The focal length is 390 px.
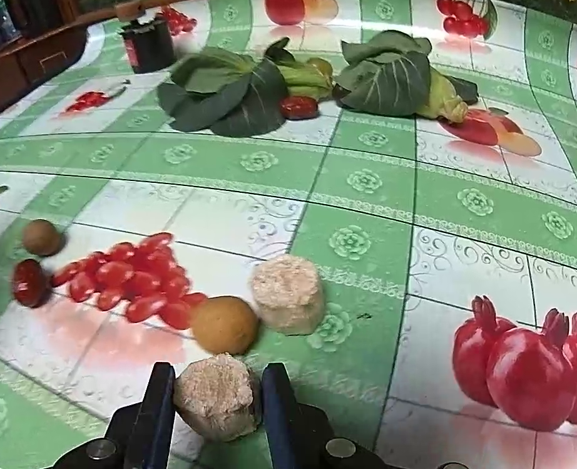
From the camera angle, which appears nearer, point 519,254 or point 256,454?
point 256,454

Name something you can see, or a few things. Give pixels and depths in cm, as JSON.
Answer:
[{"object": "pale beige chunk", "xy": [218, 397], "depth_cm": 10.4}, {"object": "yellowish round fruit", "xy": [224, 325], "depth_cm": 13.6}]

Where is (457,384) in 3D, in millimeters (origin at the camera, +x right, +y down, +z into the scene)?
(69, 55, 134)

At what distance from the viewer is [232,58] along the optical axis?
28.7cm

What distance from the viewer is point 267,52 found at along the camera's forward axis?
30.2 cm

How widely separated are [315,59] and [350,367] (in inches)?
10.64

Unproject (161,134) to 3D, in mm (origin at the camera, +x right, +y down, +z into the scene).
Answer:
(-95, -80, 281)

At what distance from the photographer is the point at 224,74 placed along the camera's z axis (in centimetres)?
28.3

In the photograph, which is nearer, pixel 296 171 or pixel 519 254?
pixel 519 254

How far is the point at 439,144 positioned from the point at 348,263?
0.135m

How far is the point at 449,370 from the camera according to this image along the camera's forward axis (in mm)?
138

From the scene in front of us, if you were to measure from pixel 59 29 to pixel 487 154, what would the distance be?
142.9cm

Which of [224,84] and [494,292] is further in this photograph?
[224,84]

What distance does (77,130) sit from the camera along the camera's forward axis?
312 mm

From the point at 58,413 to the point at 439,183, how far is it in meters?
0.233

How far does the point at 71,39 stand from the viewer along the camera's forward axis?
113.4cm

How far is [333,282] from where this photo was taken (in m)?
0.171

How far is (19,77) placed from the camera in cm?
111.0
